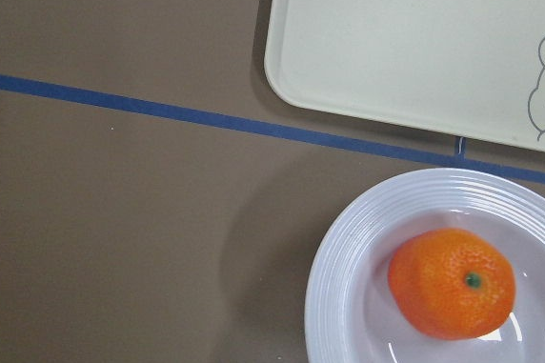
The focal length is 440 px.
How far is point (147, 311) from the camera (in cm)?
32.0
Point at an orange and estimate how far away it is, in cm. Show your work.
Position in the image: (451, 280)
Edges: (396, 303), (509, 265)
Size in the image = sqrt((509 - 396)^2 + (303 - 265)^2) = 119 px
Real size: about 7.7 cm
Distance = focal length * real size / size in the image = 440 * 7.7 / 119 = 28.5 cm
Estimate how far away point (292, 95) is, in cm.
34.0
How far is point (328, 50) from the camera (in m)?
0.349
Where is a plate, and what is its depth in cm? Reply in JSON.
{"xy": [362, 346], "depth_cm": 30.9}
